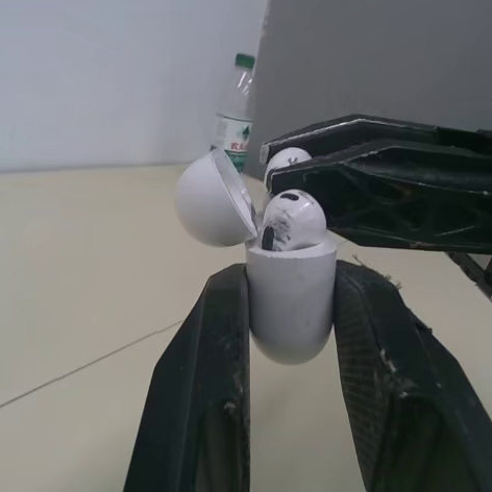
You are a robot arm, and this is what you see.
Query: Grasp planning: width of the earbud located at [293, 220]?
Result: The earbud located at [293, 220] measures 1.3 cm across.
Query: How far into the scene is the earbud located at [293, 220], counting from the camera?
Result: The earbud located at [293, 220] is at a depth of 8.3 cm.
